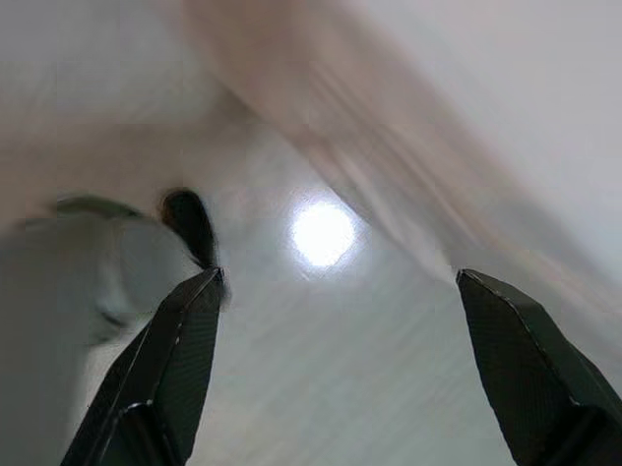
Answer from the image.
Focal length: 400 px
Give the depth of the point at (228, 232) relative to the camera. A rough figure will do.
0.53 meters
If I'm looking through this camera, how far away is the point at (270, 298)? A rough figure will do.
0.55 meters
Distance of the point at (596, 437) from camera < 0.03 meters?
no
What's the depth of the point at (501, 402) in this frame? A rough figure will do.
0.09 meters
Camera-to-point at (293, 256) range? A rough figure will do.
0.54 meters
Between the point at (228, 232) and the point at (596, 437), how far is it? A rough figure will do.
0.49 meters
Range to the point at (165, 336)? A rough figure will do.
0.08 meters
